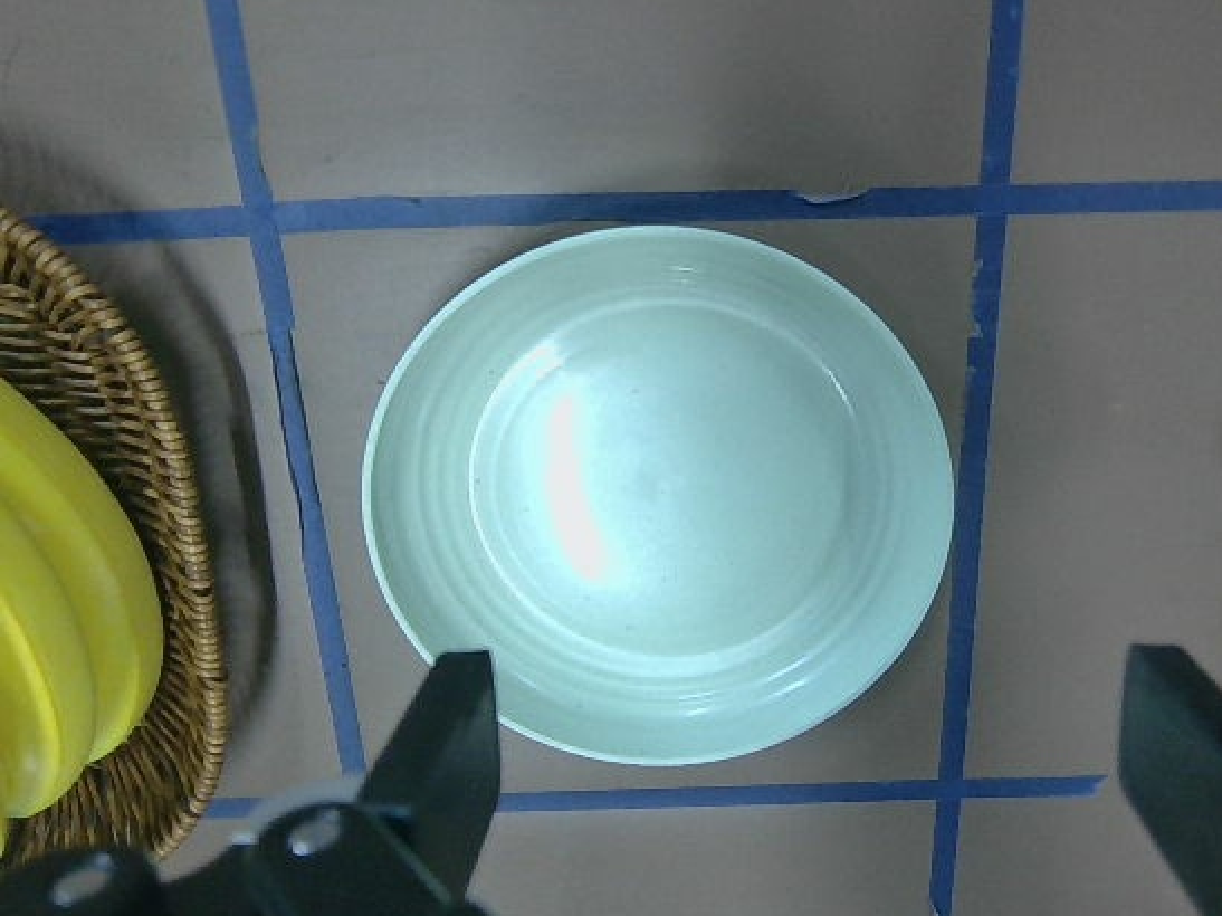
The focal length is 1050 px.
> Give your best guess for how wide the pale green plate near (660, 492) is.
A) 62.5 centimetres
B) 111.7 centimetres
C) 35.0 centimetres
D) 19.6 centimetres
D
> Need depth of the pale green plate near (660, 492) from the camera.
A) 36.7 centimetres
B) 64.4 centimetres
A
